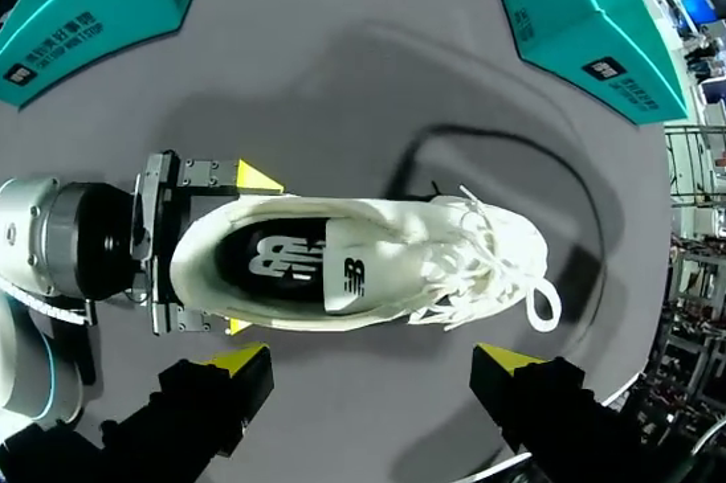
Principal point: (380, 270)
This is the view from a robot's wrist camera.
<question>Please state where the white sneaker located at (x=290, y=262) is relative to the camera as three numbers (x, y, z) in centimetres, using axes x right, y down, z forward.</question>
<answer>[-5.6, 0.9, 19.0]</answer>
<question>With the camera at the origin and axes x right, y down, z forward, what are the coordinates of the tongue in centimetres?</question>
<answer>[0.0, 1.3, 15.7]</answer>
